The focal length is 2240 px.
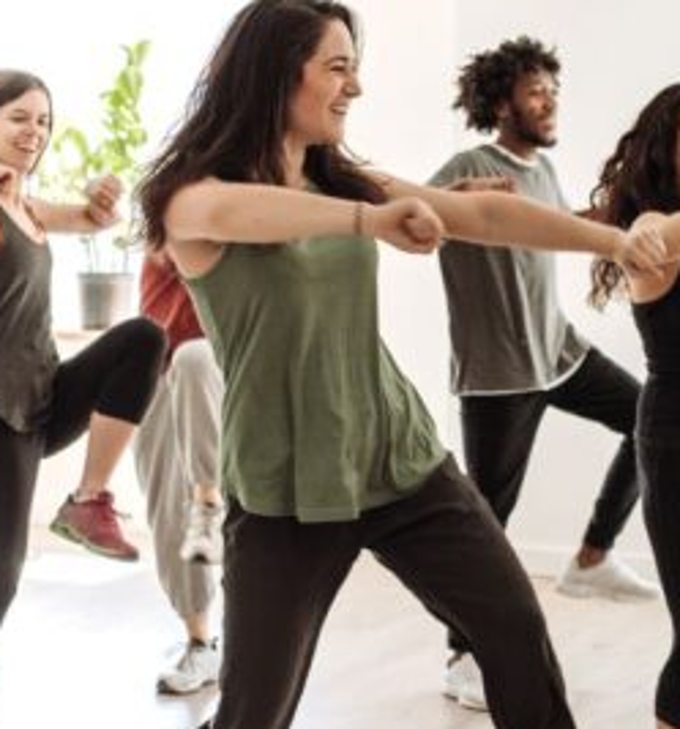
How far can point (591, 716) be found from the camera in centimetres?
535

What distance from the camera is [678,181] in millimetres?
4059

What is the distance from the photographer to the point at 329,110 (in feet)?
10.6

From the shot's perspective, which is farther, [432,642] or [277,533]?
[432,642]

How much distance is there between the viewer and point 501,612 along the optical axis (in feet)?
10.3

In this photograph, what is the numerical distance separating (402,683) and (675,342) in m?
1.94

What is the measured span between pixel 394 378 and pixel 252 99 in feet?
1.49

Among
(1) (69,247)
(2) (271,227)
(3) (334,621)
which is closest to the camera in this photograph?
(2) (271,227)

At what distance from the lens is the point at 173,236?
3151 millimetres

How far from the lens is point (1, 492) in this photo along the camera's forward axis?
4357mm

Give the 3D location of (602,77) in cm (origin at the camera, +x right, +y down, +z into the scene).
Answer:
(84, -92, 718)

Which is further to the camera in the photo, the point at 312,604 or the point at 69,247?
the point at 69,247

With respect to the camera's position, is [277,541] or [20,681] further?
[20,681]

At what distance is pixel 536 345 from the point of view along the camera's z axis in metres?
5.27

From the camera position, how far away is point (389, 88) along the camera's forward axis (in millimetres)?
7844

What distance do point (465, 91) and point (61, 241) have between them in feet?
12.4

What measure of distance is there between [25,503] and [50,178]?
414 centimetres

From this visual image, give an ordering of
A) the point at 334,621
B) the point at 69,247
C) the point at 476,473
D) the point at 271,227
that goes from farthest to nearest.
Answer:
the point at 69,247 → the point at 334,621 → the point at 476,473 → the point at 271,227

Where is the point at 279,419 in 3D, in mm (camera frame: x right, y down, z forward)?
(-85, 77, 3186)

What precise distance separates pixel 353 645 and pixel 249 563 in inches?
116

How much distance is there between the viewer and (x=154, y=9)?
27.4 ft

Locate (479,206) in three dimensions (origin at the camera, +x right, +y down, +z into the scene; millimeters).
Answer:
(190, -216, 3044)

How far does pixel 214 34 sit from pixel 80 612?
2509 millimetres
